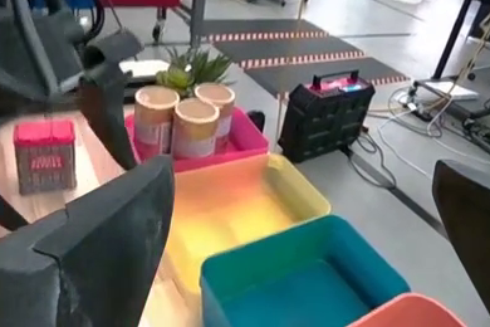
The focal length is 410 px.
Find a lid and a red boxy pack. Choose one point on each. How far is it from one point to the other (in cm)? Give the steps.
Lid: pixel (196, 112), depth ≈ 56.4 cm
Red boxy pack: pixel (45, 137), depth ≈ 50.1 cm
Difference in the image plane ≈ 17.9 cm
Depth difference = 56.4 − 50.1 = 6.3 cm
Distance = √(difference in the image plane² + depth difference²) = √(17.9² + 6.3²) = 19.0 cm
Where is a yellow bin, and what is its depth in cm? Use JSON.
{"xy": [244, 198], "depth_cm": 59.4}
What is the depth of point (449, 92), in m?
3.625
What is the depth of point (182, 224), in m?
0.523
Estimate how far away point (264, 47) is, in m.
4.080
